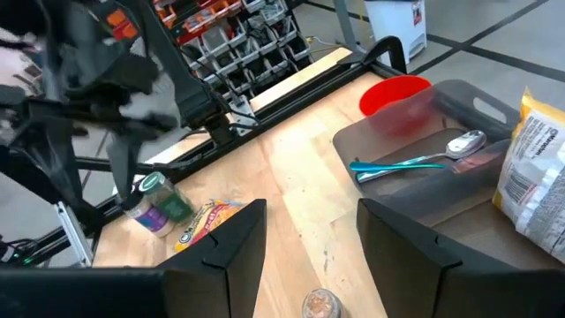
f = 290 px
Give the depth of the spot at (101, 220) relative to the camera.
66.1 cm
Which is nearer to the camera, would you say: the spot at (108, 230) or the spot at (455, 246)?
the spot at (455, 246)
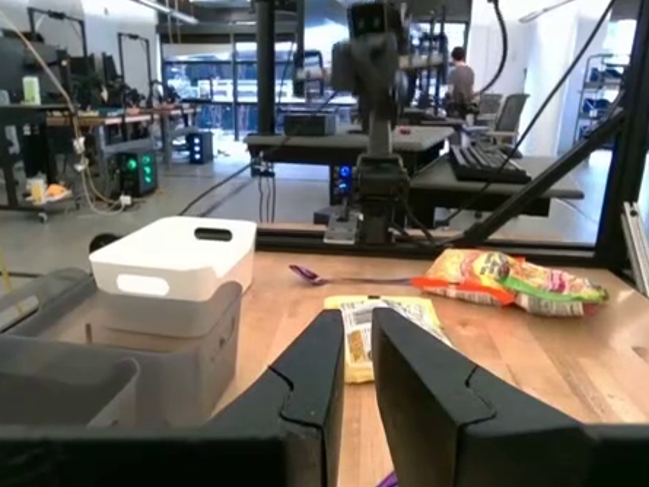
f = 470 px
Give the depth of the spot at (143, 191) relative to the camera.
476.0 cm
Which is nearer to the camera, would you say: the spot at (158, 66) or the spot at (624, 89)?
the spot at (624, 89)
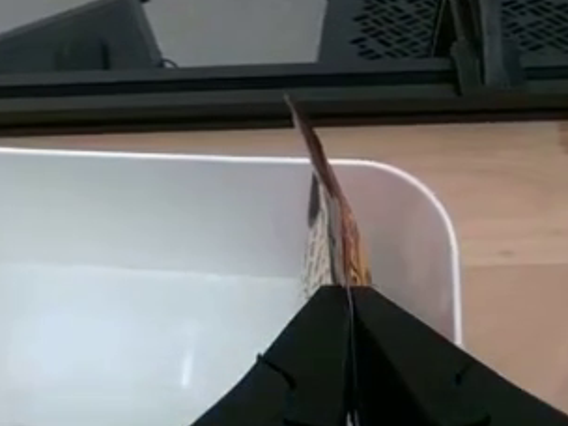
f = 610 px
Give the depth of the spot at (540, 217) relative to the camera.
23.4 cm
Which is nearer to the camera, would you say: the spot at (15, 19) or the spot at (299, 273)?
the spot at (299, 273)
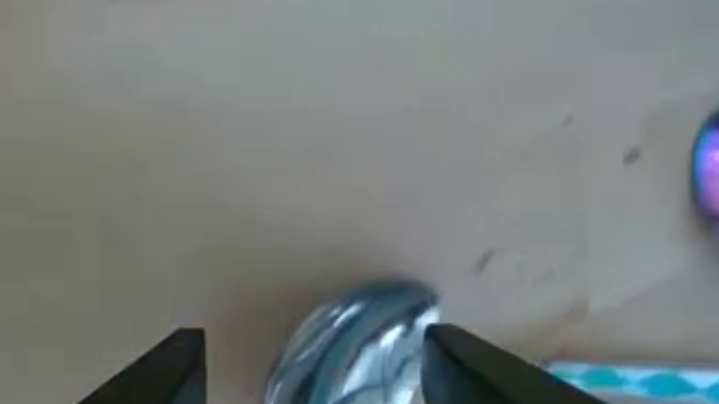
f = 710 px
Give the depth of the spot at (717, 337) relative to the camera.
21.9 cm
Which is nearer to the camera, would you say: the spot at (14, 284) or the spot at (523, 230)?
the spot at (14, 284)
